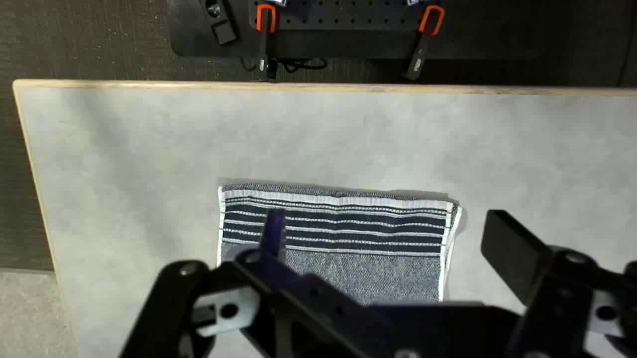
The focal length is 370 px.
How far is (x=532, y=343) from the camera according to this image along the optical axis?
72mm

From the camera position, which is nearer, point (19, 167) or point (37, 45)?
point (37, 45)

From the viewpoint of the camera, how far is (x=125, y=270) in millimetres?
730

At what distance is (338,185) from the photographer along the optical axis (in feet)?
2.103

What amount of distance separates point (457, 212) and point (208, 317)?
57.6cm

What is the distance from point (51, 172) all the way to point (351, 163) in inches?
21.78

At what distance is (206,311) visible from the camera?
0.357 ft

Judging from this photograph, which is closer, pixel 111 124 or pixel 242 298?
pixel 242 298

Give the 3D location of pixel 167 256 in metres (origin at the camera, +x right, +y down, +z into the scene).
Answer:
(-0.295, 0.149, 0.712)

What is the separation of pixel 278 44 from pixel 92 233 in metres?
0.510

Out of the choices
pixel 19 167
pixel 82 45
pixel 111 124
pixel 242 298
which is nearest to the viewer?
pixel 242 298

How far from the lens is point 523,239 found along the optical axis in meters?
0.130

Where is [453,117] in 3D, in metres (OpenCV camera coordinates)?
(0.218, -0.103, 0.592)

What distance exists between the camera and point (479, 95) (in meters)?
0.579

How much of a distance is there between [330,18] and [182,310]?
56.6 cm

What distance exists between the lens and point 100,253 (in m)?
0.722

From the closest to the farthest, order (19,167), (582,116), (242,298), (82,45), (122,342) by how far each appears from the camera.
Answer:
1. (242,298)
2. (582,116)
3. (122,342)
4. (82,45)
5. (19,167)

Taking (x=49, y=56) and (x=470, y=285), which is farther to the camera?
(x=49, y=56)

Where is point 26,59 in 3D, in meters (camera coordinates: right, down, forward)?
(-1.165, -0.485, 1.459)

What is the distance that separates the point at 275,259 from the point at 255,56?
55.4cm

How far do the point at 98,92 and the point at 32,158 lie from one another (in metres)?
0.194

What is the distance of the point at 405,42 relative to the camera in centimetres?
58.4

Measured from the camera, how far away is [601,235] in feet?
2.089
